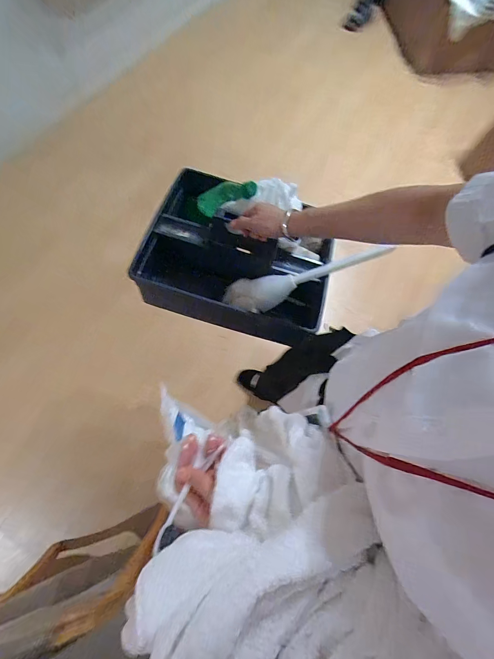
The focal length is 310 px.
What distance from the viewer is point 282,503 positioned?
30.1 cm

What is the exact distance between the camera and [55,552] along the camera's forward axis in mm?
1049

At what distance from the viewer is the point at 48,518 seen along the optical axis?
1114 millimetres

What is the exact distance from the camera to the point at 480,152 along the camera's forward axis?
156.4 cm

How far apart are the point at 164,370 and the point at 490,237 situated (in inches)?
48.21

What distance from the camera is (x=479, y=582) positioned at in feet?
0.47

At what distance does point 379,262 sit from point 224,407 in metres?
0.95

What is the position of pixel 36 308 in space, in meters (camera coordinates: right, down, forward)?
(-0.789, -0.079, 1.175)

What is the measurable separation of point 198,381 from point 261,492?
106.6cm

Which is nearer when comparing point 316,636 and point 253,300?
point 316,636

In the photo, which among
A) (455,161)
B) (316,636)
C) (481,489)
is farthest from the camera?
(455,161)

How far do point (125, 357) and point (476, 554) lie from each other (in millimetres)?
1294

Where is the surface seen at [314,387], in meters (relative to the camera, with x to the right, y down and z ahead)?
(0.102, 0.088, 0.472)

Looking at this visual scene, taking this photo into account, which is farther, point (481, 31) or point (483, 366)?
point (481, 31)

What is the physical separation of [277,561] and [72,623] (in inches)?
15.77

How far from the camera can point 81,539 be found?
1.10m

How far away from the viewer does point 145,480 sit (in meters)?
1.21

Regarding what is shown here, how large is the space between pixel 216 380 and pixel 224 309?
81.9 cm

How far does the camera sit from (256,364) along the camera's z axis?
4.471 feet

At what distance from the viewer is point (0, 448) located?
1105 millimetres

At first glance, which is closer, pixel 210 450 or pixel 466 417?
pixel 466 417

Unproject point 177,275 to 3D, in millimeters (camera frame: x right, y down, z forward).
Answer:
(-146, -114, 657)

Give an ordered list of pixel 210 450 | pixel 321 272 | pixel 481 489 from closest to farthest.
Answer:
pixel 481 489
pixel 210 450
pixel 321 272
